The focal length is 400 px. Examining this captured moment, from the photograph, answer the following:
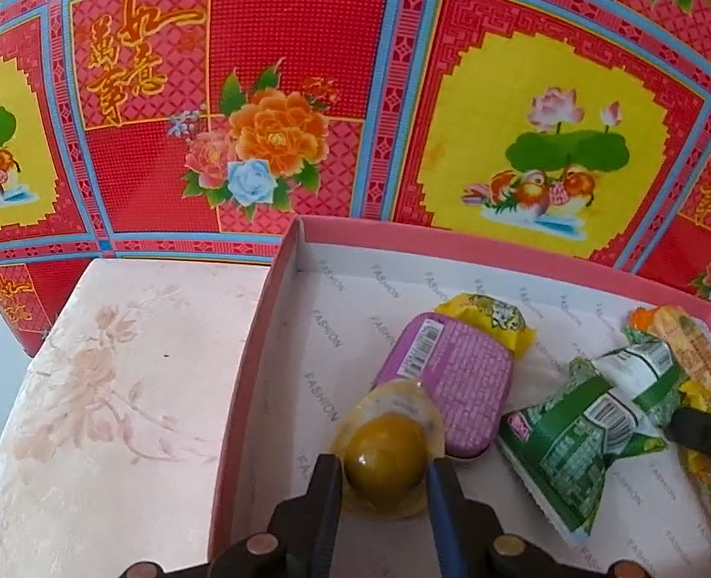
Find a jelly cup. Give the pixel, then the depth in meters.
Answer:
(386, 459), 0.108 meters

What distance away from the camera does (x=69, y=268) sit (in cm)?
20.2

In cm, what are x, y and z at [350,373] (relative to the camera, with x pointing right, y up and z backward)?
(-0.2, -3.3, -15.7)

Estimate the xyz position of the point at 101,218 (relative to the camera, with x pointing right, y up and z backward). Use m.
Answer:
(-0.135, 0.044, -0.183)

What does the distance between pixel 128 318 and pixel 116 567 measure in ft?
0.361

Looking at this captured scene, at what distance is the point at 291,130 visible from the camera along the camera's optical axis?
157 millimetres

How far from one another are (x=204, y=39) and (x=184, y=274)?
114mm

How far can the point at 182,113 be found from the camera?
0.149m

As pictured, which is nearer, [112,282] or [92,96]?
[92,96]

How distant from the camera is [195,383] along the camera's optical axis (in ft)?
0.487

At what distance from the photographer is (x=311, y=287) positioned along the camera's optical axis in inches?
7.53

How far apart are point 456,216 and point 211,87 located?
123mm

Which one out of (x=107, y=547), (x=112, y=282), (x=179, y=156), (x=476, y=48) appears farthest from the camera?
(x=112, y=282)

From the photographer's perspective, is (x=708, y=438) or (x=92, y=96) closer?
(x=708, y=438)

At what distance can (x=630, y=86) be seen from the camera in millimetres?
126

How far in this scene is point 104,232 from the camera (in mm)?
190

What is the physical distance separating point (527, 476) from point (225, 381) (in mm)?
120

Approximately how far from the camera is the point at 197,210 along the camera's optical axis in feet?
0.603
